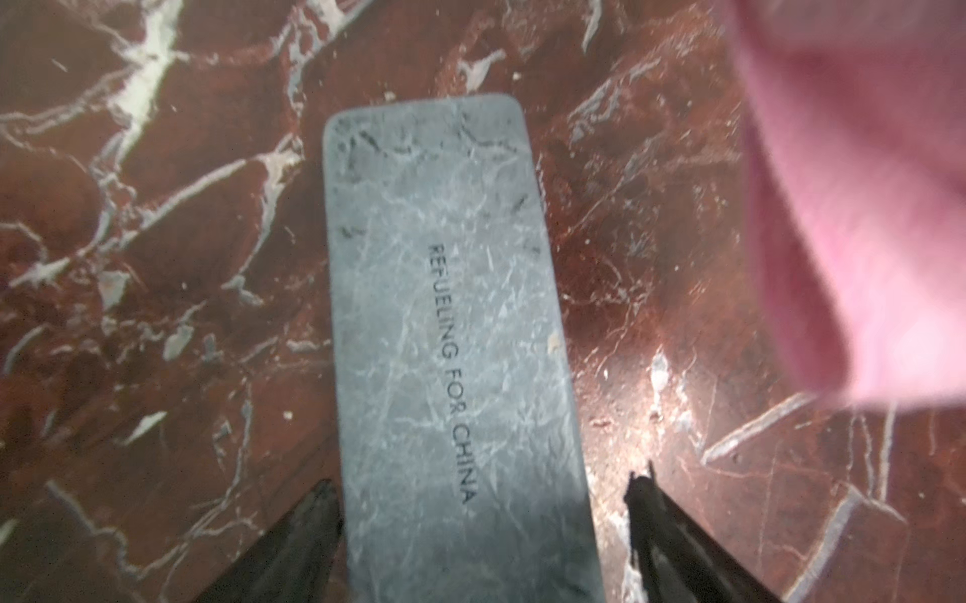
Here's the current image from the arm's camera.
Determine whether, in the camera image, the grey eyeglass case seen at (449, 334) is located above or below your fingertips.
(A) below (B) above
(B) above
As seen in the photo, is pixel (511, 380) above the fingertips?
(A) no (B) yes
(B) yes
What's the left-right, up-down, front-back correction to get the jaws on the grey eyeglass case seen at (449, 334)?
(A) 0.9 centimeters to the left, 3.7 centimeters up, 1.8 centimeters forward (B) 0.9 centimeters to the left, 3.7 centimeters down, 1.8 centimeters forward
(A) 0.9 centimeters to the left, 3.7 centimeters up, 1.8 centimeters forward
